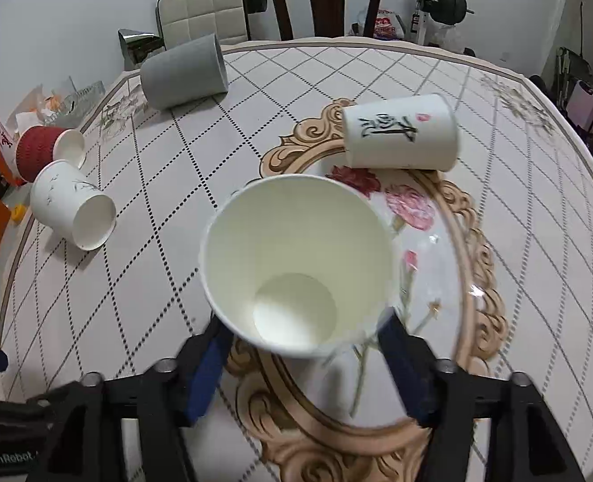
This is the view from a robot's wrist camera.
Q: How far is pixel (x=268, y=369) from me, looking through this camera?
A. 0.073 meters B. 0.736 meters C. 0.158 meters D. 0.341 meters
A: C. 0.158 meters
Q: pixel (x=522, y=240) or pixel (x=303, y=23) nearer to camera
A. pixel (x=522, y=240) B. pixel (x=303, y=23)
A: A. pixel (x=522, y=240)
Q: camera to pixel (x=310, y=12) distance pls
A. 2.196 meters B. 1.541 meters
A: B. 1.541 meters
Q: Check the photo: how much farther is pixel (x=266, y=115) than pixel (x=363, y=392)?
A. 0.136 meters B. 0.295 meters
A: A. 0.136 meters
Q: Depth reading at pixel (x=502, y=312)?
A. 0.160 meters B. 0.334 meters
A: A. 0.160 meters
Q: Estimate, in the real 3D scene, the distance from pixel (x=522, y=240) to pixel (x=363, y=392).
A. 0.194 meters B. 0.117 meters C. 0.322 meters
A: A. 0.194 meters
